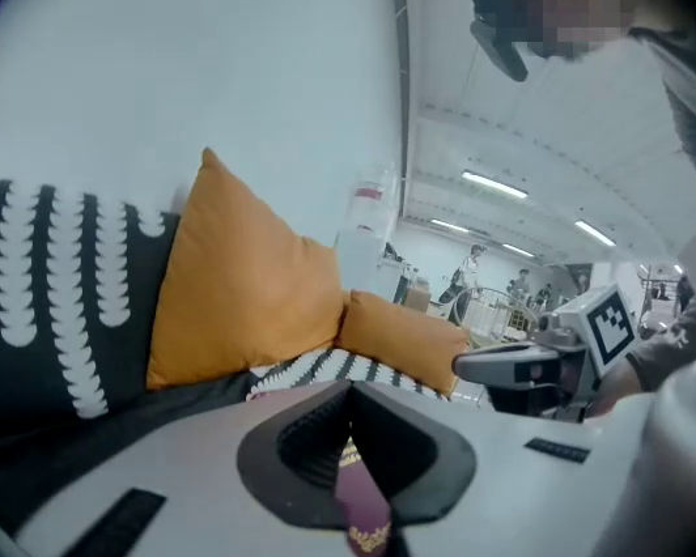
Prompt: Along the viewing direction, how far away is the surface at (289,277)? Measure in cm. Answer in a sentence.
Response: The range from the camera to the surface at (289,277) is 41.7cm.

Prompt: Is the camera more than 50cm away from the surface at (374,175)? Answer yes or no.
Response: yes

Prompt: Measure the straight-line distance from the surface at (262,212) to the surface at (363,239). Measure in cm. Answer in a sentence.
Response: The surface at (262,212) and the surface at (363,239) sit about 86.9cm from each other.

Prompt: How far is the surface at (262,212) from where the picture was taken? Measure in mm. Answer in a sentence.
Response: In camera coordinates, the surface at (262,212) has a depth of 373mm.

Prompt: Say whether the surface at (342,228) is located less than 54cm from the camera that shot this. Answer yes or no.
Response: no

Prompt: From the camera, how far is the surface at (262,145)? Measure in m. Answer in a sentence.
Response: The surface at (262,145) sits 0.483m from the camera.

